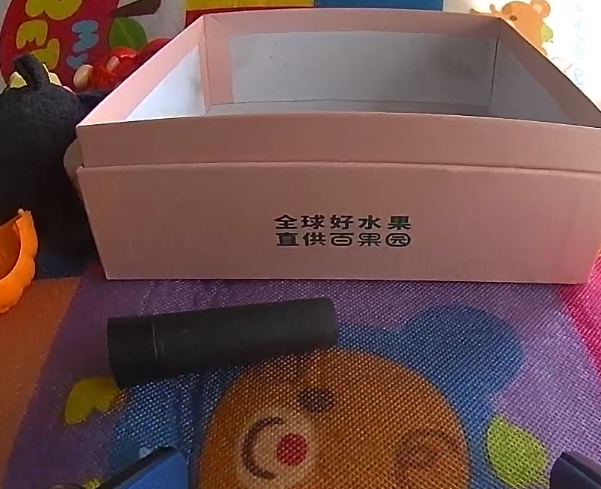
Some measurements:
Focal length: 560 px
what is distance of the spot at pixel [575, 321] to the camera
193 millimetres
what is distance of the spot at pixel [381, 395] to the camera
171 millimetres
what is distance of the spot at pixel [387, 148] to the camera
189 millimetres
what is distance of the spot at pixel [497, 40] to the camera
339 millimetres
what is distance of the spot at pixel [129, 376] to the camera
168 millimetres
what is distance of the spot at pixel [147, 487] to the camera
108 millimetres
